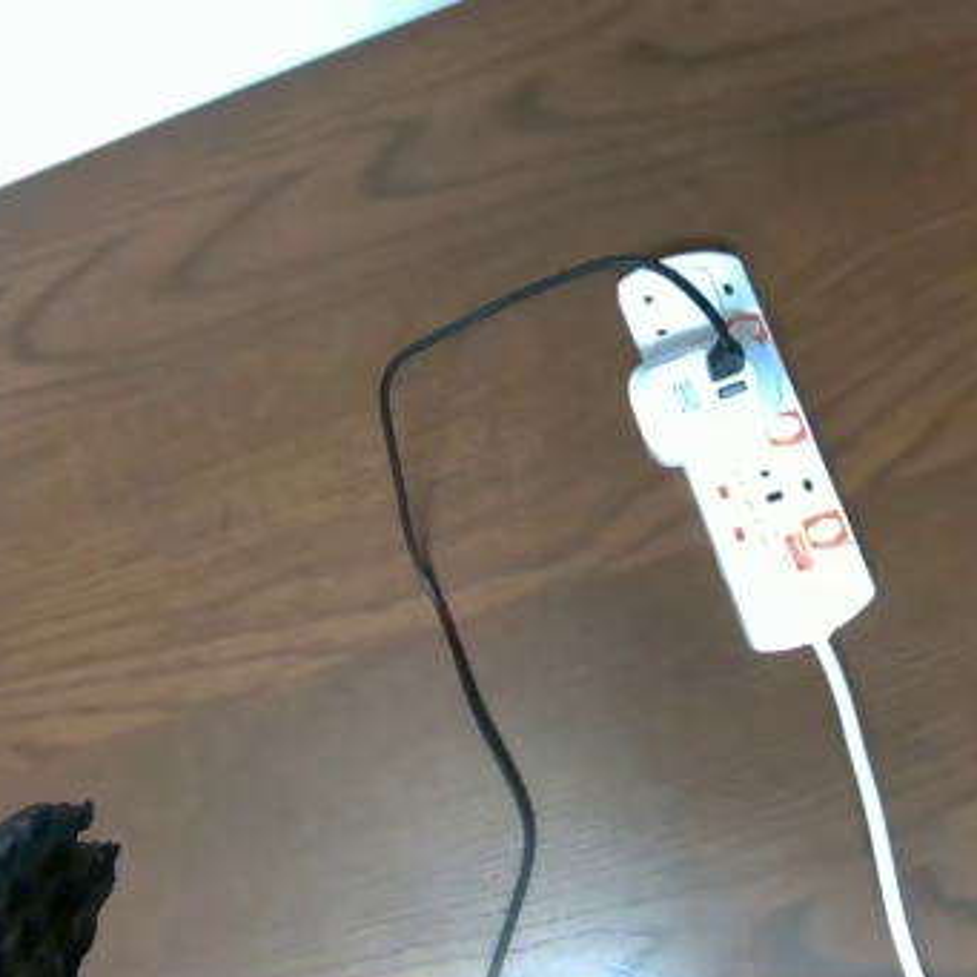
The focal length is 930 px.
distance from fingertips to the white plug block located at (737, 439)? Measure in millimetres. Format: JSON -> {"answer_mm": 385}
